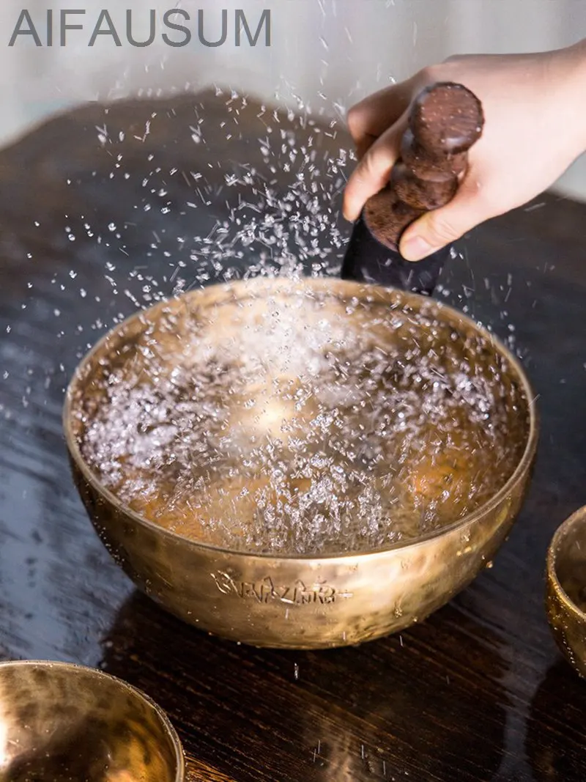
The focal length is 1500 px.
Edge to edge, the shallow brass bowl at (x=302, y=580) spans 18 cm.
The straight-line distance between the shallow brass bowl at (x=302, y=580) and the leather wrapped mallet at (x=417, y=189) is 19 cm.
